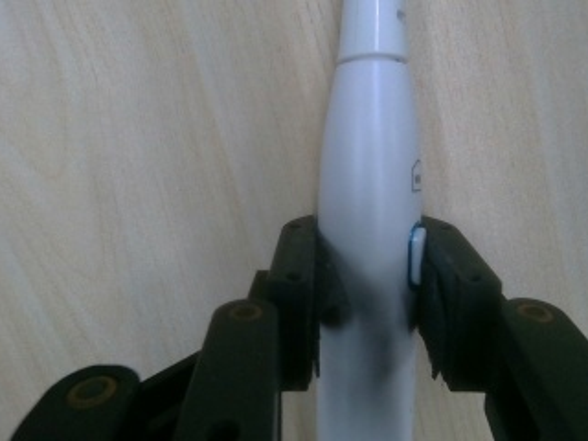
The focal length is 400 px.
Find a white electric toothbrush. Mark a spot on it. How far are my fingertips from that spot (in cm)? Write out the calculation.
Where the fingertips would meet: pixel (359, 243), depth: about 11.2 cm
White electric toothbrush: pixel (370, 164), depth: about 8.2 cm
Forward = object depth - fingertip depth = 8.2 - 11.2 = -3.0 cm
Right of the fingertips: about 0.0 cm
Down from the fingertips: about -1.8 cm
Distance = sqrt(forward^2 + right^2 + down^2) = sqrt((-3.0)^2 + 0.0^2 + (-1.8)^2) = 3.5 cm
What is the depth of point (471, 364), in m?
0.07
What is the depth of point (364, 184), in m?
0.08
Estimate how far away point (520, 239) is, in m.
0.11
